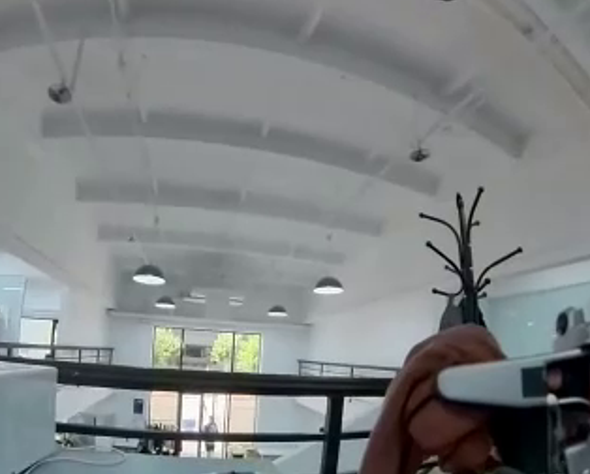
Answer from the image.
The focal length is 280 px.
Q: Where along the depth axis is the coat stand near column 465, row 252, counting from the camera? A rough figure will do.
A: approx. 108 cm
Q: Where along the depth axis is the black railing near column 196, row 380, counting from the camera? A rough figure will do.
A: approx. 82 cm
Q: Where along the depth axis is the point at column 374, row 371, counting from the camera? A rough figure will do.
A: approx. 479 cm
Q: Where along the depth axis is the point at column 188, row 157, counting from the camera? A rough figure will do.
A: approx. 382 cm
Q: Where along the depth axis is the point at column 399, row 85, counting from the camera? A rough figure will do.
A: approx. 294 cm
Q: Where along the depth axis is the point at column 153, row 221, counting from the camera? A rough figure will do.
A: approx. 484 cm
